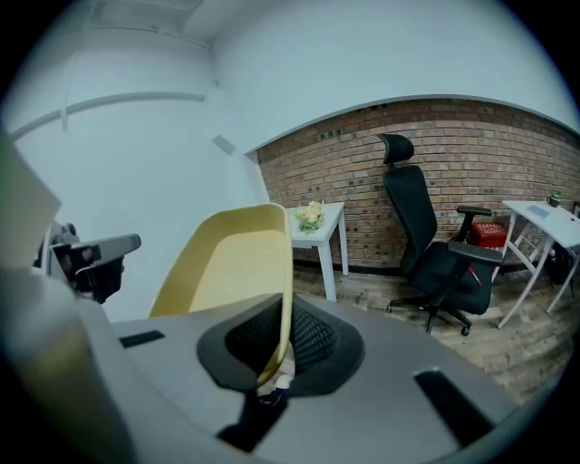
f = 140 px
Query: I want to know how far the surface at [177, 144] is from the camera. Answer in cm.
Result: 79.2 cm
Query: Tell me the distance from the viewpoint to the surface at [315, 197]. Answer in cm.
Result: 121.9 cm
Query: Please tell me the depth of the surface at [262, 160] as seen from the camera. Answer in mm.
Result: 1337 mm
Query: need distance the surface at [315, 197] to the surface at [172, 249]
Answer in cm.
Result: 125.0 cm
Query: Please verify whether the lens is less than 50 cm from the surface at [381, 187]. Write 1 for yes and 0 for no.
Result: 0
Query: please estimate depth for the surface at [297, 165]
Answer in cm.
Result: 117.4 cm
